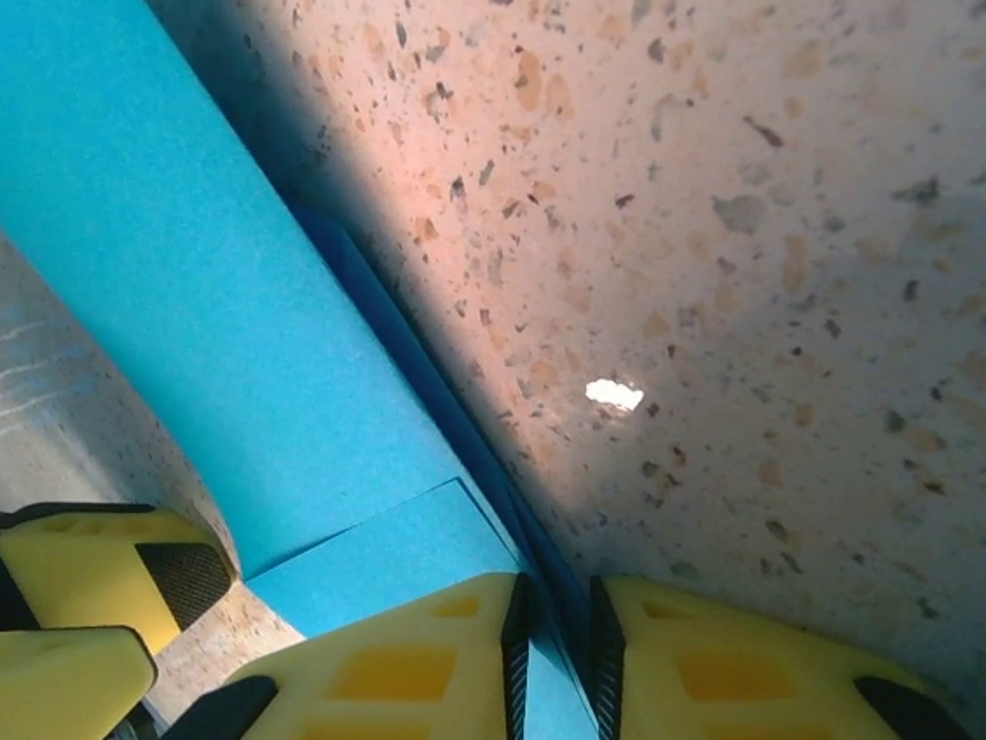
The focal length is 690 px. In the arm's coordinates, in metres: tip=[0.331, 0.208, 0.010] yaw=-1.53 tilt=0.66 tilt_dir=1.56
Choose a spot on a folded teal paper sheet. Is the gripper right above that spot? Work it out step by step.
Folded teal paper sheet: pixel (199, 276)
Where the gripper would land: (563, 603)
Error right in the image ≈ -0.080 m
Error up in the image ≈ 0.032 m
Image right, in the arm's axes = (cos(yaw), sin(yaw)) = (cos(-1.53), sin(-1.53)) = (0.041, -0.999)
Image up, in the arm's axes = (-sin(yaw), cos(yaw)) = (0.999, 0.041)
Move = error right × image right + error up × image up = -0.080 × (0.041, -0.999) + 0.032 × (0.999, 0.041) = (0.029, 0.081) m
Goal = tip + move = (0.331, 0.208) + (0.029, 0.081) = (0.360, 0.289) m
Length of the move = √(0.029² + 0.081²) = 0.086 m
Lined up (within 0.02 m)? 0.086 ≥ 0.02, so no
